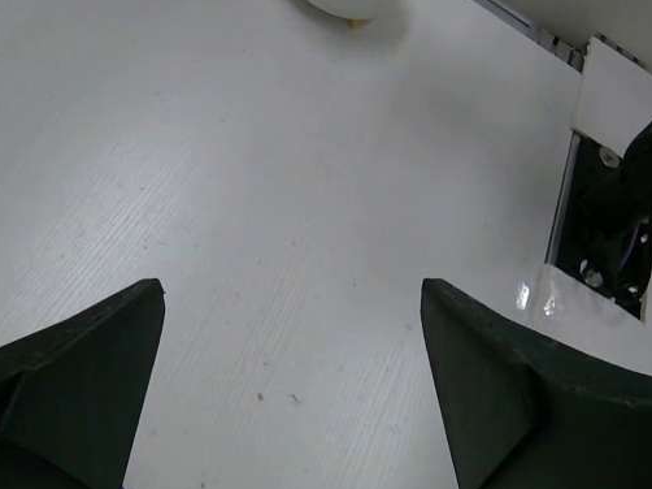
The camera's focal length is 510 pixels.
Prompt: Which is the closer of the two, the spot at 52,436 or the spot at 640,60?
Response: The spot at 52,436.

Prompt: What's the distance from my viewpoint to the spot at 238,125? Report lengths in meters.
Response: 0.458 metres.

Prompt: Q: distance between the spot at 52,436 and the spot at 469,401? Report lengths in meters.
Response: 0.079 metres.

Prompt: Quick one: depth of the spot at 78,29? Report lengths in meters.
Response: 0.435 metres.

Prompt: is the spot at 469,401 behind the spot at 81,251 depth-wise
Response: Nope.

